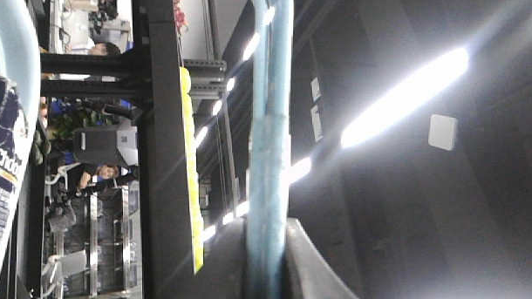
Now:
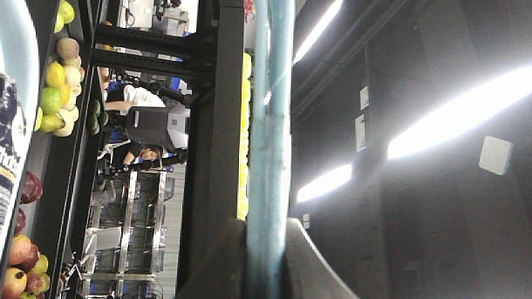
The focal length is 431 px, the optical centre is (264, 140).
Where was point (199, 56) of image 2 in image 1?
[137, 73]
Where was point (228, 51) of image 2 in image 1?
[164, 67]
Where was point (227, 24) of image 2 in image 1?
[159, 40]
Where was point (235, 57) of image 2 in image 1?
[171, 72]
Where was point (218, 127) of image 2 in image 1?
[162, 147]
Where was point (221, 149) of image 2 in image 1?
[168, 169]
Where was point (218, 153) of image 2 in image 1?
[165, 174]
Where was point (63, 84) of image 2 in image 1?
out of view
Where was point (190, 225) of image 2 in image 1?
[150, 245]
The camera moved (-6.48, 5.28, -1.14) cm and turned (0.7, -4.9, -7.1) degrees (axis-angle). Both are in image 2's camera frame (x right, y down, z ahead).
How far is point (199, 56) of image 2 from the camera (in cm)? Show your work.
Same point in image 1: (137, 73)
Lens distortion: small
Without the rotation = (137, 73) rotated by (-0.7, 4.9, 7.1) degrees = (185, 67)
Disparity in x = 185 - 199 = -14 px
Pixels from centre = 185 - 264 = -79 px
Depth = (focal length * move right - pixels from centre * move ahead) / disparity = (431 * (-6.48) - (-79) * (-1.14)) / (-14) = (-2792.88 - 90.06) / (-14) = -2882.94 / (-14) = 205.9 cm
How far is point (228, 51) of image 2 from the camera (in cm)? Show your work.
Same point in image 1: (164, 67)
Lens distortion: small
Without the rotation = (164, 67) rotated by (-0.7, 4.9, 7.1) degrees = (211, 64)
Disparity in x = 211 - 228 = -17 px
Pixels from centre = 211 - 264 = -53 px
Depth = (focal length * move right - pixels from centre * move ahead) / disparity = (431 * (-6.48) - (-53) * (-1.14)) / (-17) = (-2792.88 - 60.42) / (-17) = -2853.3 / (-17) = 167.8 cm
